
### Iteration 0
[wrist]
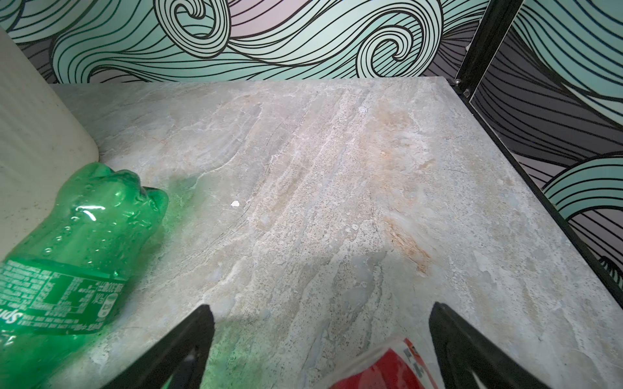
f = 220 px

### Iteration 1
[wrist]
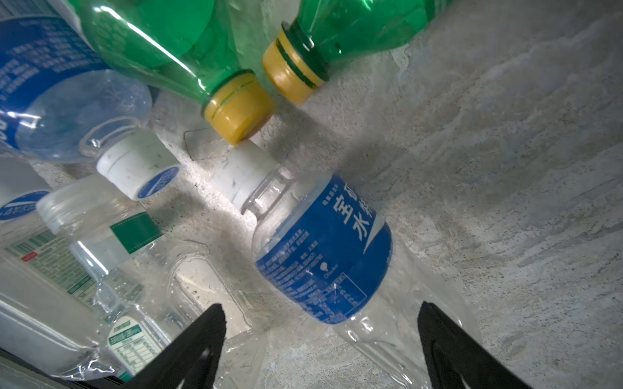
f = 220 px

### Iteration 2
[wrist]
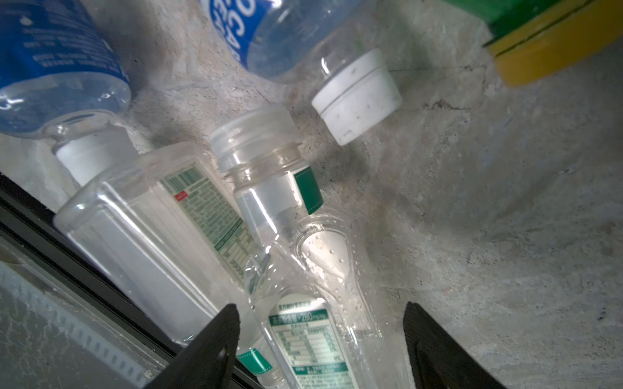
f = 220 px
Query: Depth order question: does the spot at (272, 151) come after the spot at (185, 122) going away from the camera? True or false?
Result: False
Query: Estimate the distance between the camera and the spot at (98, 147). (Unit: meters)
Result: 0.116
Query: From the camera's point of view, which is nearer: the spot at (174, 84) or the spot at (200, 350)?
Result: spot at (200, 350)
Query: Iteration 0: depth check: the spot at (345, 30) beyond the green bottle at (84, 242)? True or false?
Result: True
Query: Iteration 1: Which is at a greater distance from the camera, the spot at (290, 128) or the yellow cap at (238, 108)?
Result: spot at (290, 128)
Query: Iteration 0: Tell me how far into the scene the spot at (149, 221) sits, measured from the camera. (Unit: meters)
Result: 0.167
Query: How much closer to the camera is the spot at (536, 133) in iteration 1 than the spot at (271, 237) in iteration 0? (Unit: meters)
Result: 0.073
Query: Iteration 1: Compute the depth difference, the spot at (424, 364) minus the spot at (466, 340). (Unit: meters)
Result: 0.114
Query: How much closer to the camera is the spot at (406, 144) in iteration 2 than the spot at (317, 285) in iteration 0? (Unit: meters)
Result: 0.056
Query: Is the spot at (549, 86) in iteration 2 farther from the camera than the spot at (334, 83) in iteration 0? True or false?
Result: False
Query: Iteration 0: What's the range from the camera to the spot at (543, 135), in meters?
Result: 0.295
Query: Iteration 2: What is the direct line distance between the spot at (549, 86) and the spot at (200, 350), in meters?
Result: 0.172
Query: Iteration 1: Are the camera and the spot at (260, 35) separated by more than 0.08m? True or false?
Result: True
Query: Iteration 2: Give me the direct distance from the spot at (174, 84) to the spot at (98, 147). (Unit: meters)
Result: 0.052
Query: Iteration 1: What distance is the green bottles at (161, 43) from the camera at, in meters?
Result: 0.086
